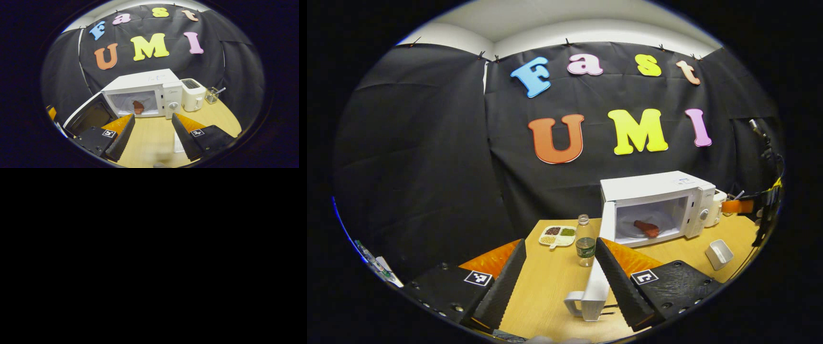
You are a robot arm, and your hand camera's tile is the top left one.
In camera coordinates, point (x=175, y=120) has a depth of 11.7 cm.
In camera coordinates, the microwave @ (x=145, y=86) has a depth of 32.5 cm.
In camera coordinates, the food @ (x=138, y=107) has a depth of 48.0 cm.
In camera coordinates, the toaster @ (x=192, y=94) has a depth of 37.0 cm.
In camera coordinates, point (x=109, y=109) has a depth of 36.3 cm.
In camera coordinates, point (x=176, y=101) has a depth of 32.5 cm.
